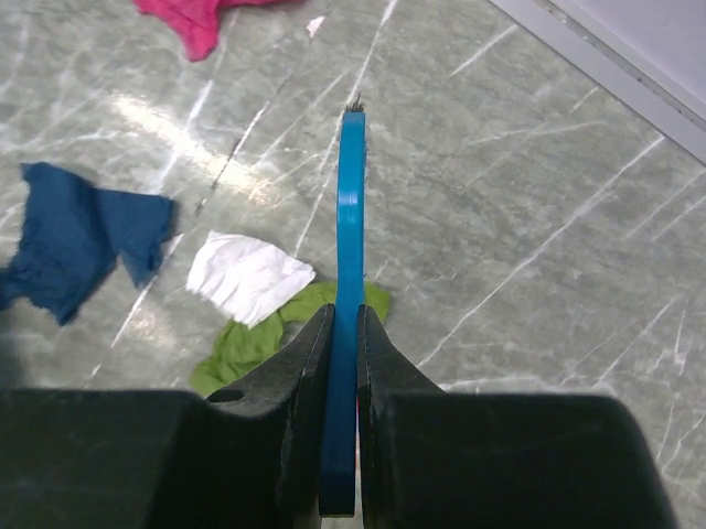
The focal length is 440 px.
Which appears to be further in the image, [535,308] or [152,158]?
[535,308]

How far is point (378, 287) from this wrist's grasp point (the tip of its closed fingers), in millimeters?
185

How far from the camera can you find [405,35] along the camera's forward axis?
12.76 inches

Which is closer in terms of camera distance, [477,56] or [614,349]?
[477,56]

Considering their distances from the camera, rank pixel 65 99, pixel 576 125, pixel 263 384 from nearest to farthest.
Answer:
pixel 263 384
pixel 65 99
pixel 576 125

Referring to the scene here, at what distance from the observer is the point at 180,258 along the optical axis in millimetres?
319

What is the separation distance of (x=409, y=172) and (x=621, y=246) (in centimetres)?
18.4

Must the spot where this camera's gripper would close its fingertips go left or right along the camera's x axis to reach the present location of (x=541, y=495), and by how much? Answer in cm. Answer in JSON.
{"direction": "right", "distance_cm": 1.8}

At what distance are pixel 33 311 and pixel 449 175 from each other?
0.323 m

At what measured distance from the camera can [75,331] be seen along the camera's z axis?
31.5cm

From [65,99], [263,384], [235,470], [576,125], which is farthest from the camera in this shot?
[576,125]

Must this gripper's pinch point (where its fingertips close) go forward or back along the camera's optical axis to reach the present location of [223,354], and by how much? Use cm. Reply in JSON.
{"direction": "forward", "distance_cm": 16.2}

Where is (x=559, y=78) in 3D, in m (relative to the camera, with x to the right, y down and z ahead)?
(0.155, -0.143, 0.337)

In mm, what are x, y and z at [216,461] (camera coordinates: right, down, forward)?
(-12, 16, 35)

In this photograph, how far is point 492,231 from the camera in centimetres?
33.9

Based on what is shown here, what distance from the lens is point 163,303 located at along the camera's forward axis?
0.320 meters

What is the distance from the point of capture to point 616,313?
1.159ft

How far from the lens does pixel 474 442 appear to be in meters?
0.034

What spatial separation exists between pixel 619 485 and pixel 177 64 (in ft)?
1.165

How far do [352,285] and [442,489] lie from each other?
4.27 inches

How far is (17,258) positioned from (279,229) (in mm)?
187

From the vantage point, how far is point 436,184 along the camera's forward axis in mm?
333

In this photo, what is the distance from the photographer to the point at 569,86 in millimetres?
338

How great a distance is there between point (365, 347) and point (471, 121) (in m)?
0.275

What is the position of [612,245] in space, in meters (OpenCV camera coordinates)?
(0.204, -0.014, 0.349)

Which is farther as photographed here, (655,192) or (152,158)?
(655,192)

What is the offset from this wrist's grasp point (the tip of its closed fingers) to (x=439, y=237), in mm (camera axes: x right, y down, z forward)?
(66, -37, 186)
